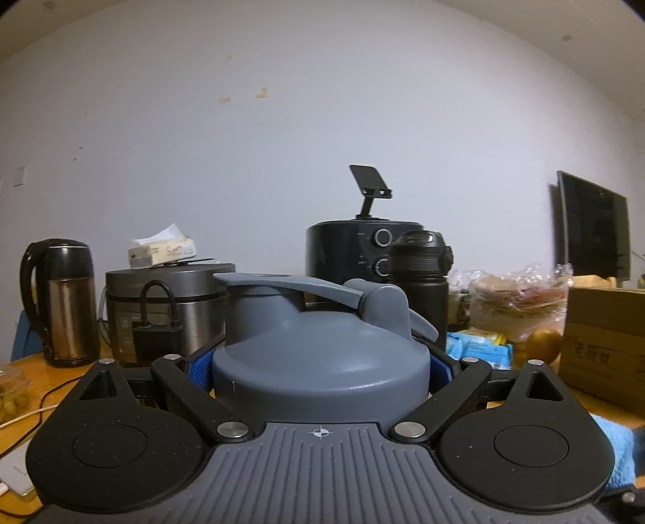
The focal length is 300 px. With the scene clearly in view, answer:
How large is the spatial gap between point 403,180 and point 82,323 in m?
1.072

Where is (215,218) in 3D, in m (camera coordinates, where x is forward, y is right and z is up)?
(0.947, -0.346, 0.176)

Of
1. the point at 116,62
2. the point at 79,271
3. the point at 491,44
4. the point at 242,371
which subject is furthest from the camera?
the point at 491,44

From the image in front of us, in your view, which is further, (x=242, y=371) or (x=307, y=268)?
(x=307, y=268)

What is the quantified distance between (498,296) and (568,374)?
0.748 feet

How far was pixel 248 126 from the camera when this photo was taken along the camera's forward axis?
3.107ft

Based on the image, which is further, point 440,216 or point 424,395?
point 440,216

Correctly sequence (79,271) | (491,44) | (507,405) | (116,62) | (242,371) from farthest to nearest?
(491,44) > (116,62) > (79,271) > (242,371) > (507,405)

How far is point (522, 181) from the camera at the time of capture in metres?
1.106

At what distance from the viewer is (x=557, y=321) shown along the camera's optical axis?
45.9cm

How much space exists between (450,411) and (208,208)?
997mm

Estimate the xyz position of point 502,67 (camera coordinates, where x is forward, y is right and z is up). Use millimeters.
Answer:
(1082, 963, 1077)

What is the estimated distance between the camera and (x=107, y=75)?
840mm

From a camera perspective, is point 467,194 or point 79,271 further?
point 467,194

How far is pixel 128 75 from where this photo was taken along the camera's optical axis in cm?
85.9

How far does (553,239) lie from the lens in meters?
1.145

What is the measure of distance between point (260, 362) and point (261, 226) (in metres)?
0.912

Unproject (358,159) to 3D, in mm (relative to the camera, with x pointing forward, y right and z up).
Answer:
(1004, 137, 397)

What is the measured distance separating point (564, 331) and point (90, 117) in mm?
1617

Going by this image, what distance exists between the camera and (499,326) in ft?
1.819

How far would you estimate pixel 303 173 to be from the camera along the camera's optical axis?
980 millimetres

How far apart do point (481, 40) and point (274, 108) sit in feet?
3.983

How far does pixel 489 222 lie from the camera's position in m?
1.085
